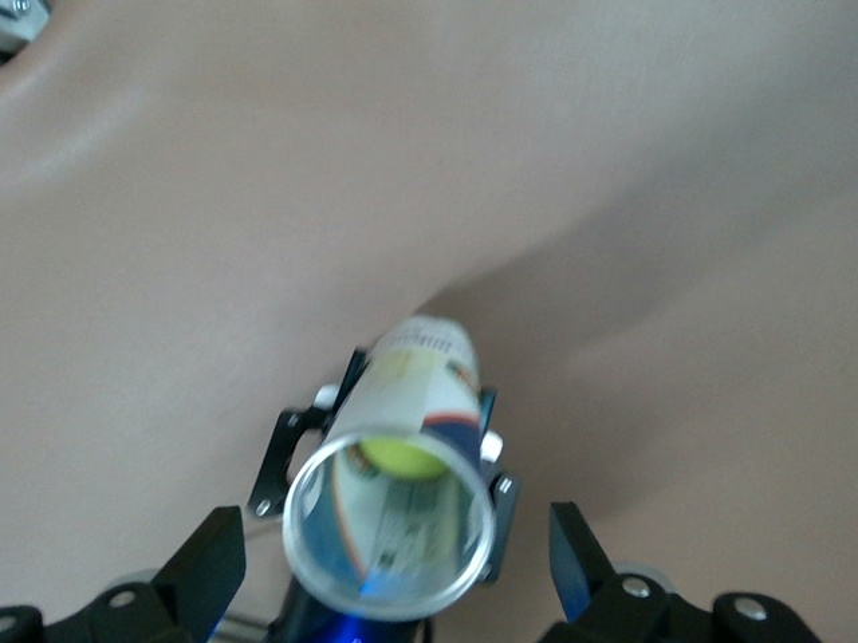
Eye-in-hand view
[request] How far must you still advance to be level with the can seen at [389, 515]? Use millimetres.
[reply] 44 millimetres
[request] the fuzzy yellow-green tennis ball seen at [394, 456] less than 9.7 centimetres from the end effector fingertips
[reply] yes
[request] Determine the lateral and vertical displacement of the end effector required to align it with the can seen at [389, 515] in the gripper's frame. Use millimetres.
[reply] left by 6 millimetres / down by 23 millimetres
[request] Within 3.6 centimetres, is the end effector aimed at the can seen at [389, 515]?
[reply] yes
